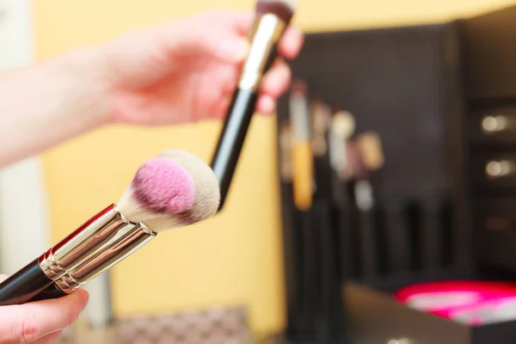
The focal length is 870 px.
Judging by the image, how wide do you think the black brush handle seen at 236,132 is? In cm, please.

1.2 cm

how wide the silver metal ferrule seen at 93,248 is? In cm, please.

2.1 cm

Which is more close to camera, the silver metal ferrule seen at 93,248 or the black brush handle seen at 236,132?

the silver metal ferrule

